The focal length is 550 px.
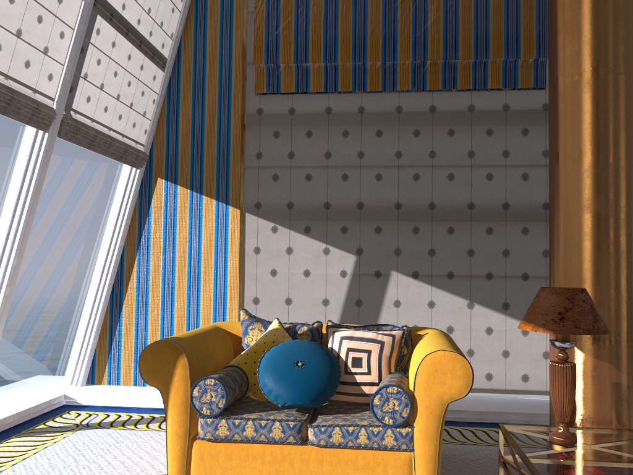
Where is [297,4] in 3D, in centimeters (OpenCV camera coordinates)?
(-29, -222, 510)

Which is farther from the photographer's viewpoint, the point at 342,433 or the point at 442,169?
the point at 442,169

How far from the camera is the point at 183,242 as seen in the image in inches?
206

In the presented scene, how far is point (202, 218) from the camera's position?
5.22m

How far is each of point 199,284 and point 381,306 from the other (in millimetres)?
1725

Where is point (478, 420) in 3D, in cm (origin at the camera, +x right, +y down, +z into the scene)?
(122, 144, 446)

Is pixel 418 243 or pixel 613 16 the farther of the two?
pixel 418 243

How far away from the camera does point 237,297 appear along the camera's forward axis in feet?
16.9

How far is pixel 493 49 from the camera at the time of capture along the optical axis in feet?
16.0

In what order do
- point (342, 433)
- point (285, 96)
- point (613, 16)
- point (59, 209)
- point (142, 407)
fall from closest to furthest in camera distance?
point (342, 433) → point (613, 16) → point (142, 407) → point (285, 96) → point (59, 209)

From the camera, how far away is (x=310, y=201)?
516 centimetres

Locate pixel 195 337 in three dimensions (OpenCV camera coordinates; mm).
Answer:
(-807, 570, 3323)

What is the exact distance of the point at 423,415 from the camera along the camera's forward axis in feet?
9.33

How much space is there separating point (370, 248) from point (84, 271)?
26240 millimetres

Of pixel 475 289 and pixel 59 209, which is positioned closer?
pixel 475 289

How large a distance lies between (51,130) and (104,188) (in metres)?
26.7

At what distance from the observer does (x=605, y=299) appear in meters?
3.12

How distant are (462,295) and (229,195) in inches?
93.0

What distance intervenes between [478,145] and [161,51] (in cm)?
305

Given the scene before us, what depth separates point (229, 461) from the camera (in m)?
2.98

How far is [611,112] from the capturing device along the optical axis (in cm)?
316

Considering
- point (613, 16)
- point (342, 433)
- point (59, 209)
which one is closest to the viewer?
point (342, 433)

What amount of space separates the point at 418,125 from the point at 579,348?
8.64 ft
